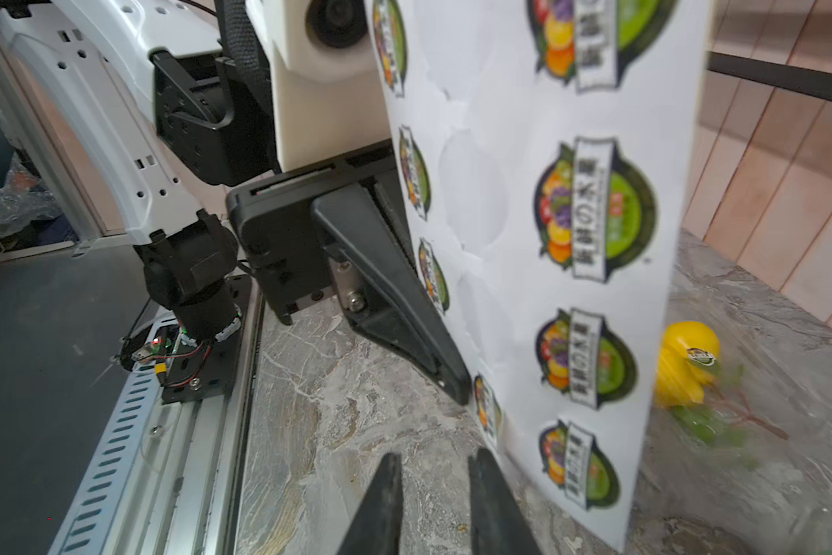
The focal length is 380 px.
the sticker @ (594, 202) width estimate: 2 centimeters
